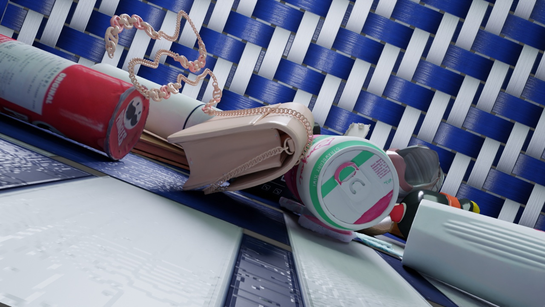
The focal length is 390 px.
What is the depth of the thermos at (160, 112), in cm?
53.7
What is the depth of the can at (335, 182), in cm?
42.0
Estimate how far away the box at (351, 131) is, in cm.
67.1
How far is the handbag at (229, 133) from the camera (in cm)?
36.8
